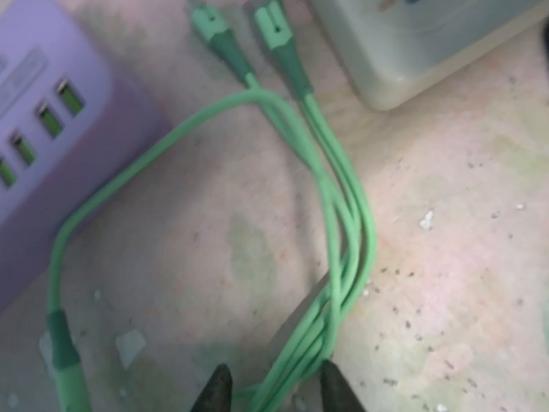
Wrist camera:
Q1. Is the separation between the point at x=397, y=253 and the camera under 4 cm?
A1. No.

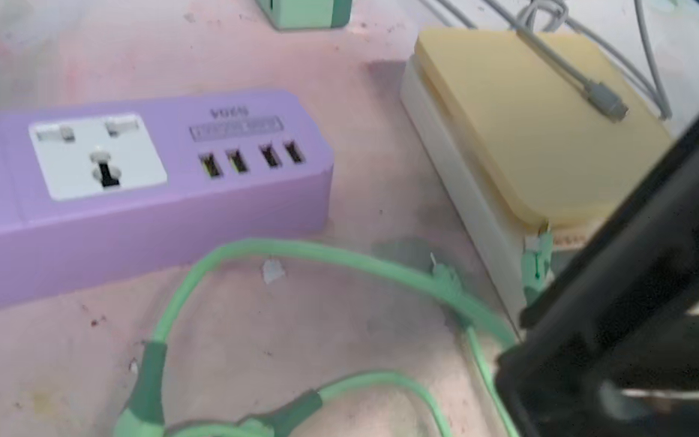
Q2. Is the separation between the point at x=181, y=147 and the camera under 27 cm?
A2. Yes.

